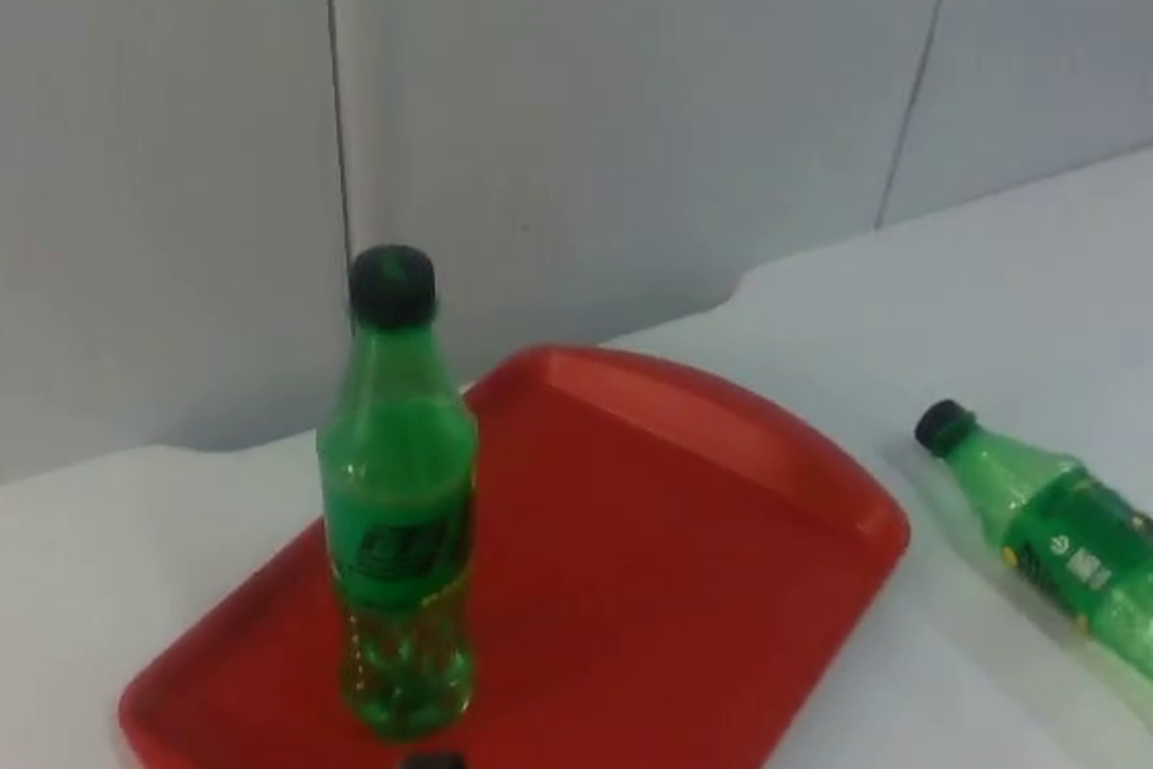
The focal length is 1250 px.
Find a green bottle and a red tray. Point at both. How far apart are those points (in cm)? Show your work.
Green bottle: at (399, 443), depth: about 45.8 cm
Red tray: at (686, 548), depth: about 67.0 cm
Offset in the image plane: about 14.4 cm
Depth offset = 67.0 - 45.8 = 21.2 cm
Distance = sqrt(offset in the image plane^2 + depth offset^2) = sqrt(14.4^2 + 21.2^2) = 25.6 cm
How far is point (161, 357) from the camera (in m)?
0.68
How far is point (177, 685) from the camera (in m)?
0.58
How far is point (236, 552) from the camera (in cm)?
65.7
